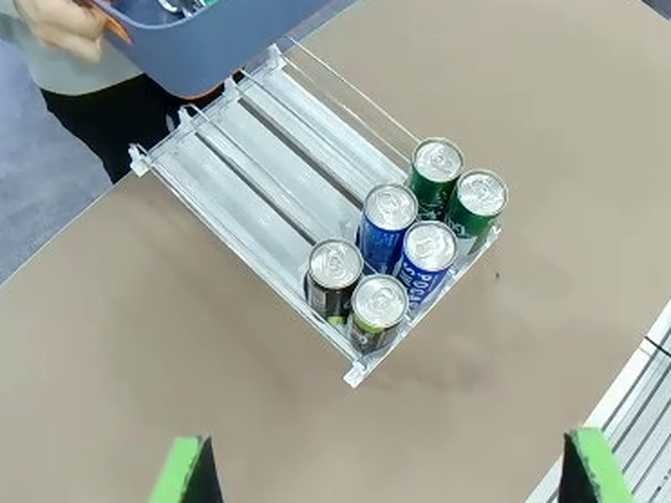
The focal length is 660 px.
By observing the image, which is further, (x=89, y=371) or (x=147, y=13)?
(x=89, y=371)

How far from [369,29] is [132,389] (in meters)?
0.568

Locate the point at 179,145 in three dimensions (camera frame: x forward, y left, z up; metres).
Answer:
(0.783, 0.193, 0.129)

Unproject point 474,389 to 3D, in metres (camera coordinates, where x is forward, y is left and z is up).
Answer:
(0.688, -0.150, -0.152)

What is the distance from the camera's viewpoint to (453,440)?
0.666m

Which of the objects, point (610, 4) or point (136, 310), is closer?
point (136, 310)

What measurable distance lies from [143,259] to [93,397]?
167 mm

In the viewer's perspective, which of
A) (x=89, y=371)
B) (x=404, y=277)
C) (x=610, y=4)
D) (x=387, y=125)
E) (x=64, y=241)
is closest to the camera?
(x=404, y=277)

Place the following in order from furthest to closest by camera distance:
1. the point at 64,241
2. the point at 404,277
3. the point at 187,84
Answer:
the point at 64,241, the point at 404,277, the point at 187,84

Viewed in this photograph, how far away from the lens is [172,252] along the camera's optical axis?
2.412 feet

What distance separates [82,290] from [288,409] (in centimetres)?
27.3

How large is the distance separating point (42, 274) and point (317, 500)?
0.405m

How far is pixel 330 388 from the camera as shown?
684mm

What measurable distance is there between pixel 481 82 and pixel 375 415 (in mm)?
467

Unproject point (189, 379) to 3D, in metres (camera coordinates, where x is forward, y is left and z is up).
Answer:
(0.681, 0.159, -0.136)

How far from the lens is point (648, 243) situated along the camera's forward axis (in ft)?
2.515

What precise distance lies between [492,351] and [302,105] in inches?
15.12

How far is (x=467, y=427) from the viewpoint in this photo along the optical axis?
671 millimetres

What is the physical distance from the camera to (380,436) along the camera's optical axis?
666mm

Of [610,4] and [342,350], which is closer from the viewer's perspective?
[342,350]

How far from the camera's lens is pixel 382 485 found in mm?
646

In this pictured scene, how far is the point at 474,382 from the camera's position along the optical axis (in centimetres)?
69.2

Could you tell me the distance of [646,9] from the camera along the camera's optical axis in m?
0.935
